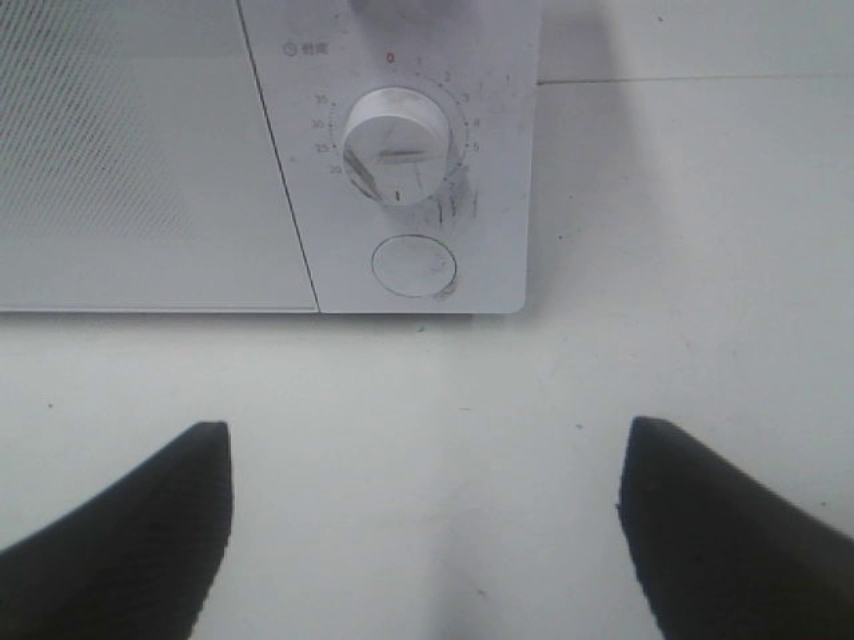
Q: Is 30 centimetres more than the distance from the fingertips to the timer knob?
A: yes
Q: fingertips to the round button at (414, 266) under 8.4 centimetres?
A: no
